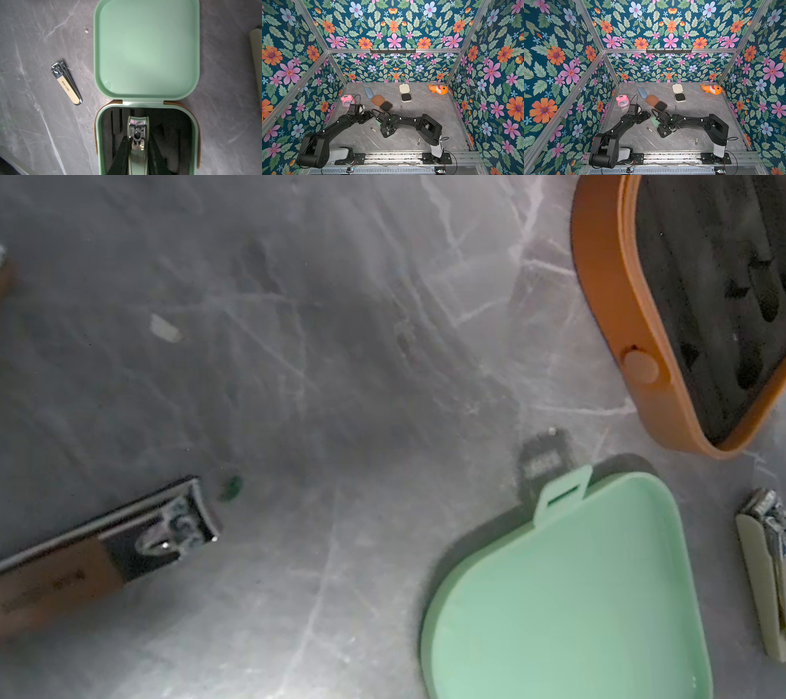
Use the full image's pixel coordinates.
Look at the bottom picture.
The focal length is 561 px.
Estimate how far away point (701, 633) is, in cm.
22.6
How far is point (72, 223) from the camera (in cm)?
10.0
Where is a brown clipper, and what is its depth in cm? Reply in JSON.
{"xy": [33, 586], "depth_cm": 9.6}
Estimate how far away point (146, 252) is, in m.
0.106
